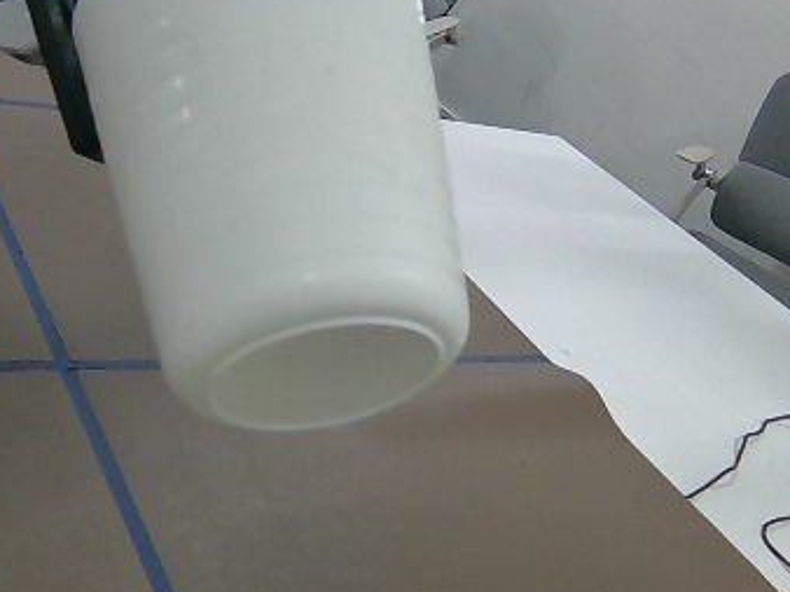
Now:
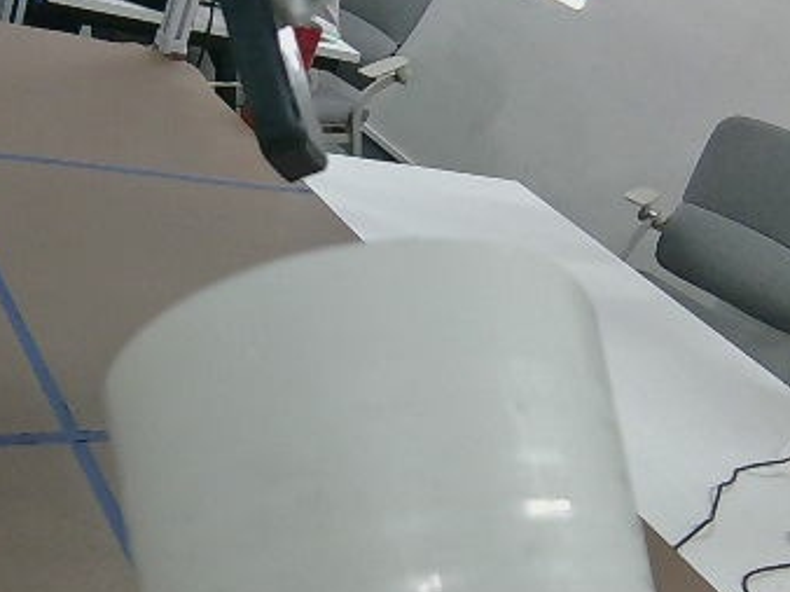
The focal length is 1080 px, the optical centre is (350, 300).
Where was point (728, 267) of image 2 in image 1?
[784, 227]
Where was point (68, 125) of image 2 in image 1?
hidden
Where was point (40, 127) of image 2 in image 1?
hidden
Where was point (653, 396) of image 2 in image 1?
[683, 347]
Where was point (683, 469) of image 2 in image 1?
[709, 418]
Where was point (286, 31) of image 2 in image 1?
moved
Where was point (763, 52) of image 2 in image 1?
out of view
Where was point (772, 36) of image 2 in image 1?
out of view
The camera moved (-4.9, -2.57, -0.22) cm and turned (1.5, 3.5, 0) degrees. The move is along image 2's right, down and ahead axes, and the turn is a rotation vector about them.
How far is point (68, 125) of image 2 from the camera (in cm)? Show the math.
Same point in image 1: hidden, so can't triangulate
Depth ≈ 109.5 cm
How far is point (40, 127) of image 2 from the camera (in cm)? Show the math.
Same point in image 1: hidden, so can't triangulate
Depth ≈ 106.2 cm
